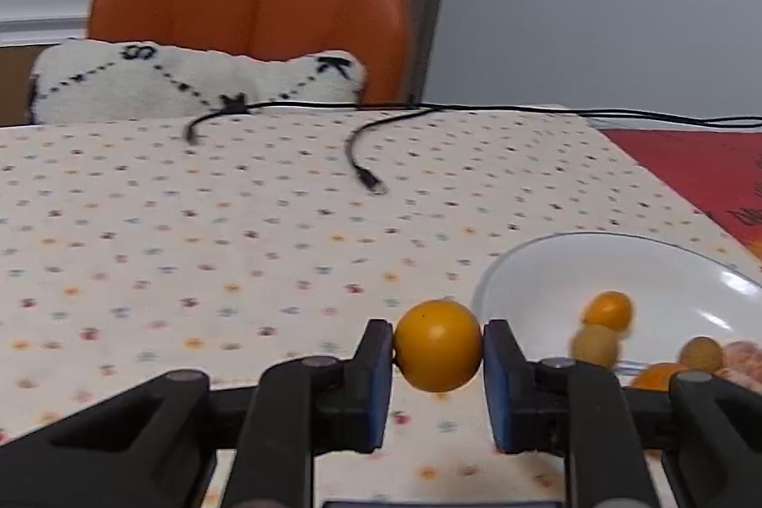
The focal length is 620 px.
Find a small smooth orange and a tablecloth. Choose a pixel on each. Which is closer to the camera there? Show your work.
Small smooth orange: pixel (437, 344), depth ≈ 13.8 cm
Tablecloth: pixel (31, 265), depth ≈ 28.5 cm
Comparison: 13.8 < 28.5
Closer to the camera: small smooth orange
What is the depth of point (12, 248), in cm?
29.1
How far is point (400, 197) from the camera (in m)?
0.43
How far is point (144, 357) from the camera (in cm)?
25.3
